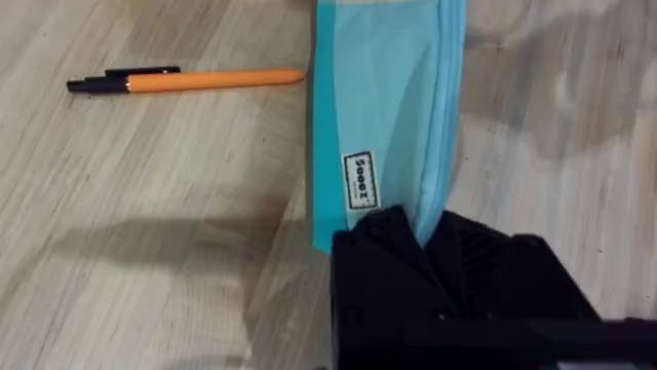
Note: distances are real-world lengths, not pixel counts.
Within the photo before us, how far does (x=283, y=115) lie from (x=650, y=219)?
334 mm

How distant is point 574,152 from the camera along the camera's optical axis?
1.059 ft

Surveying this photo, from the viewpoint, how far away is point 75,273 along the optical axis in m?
0.211

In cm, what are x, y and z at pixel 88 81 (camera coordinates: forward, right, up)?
(22.4, -14.2, 6.4)

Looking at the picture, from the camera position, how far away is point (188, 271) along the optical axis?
0.743ft

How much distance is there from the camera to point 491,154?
0.985 feet

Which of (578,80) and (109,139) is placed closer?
(109,139)

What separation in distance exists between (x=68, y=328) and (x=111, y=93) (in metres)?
0.138

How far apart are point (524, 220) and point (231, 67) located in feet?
0.821

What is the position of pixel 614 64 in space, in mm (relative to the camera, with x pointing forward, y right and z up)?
(356, 275, 118)

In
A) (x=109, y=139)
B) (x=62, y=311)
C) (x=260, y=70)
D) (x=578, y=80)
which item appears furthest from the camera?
(x=578, y=80)

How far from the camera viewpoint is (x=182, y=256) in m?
0.227

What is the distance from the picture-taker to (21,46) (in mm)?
226

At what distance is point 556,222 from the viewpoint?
11.98 inches

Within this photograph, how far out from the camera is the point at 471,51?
1.032ft

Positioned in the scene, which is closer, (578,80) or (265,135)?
(265,135)

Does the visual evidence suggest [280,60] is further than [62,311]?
Yes

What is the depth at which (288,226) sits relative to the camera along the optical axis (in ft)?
0.811

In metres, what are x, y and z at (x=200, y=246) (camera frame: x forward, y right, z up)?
(0.231, -0.077, -0.035)

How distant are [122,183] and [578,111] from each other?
0.370 metres

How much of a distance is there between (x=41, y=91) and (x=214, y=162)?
4.25 inches

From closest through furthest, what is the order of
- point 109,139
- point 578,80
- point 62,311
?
point 62,311 < point 109,139 < point 578,80

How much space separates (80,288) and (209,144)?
0.111m
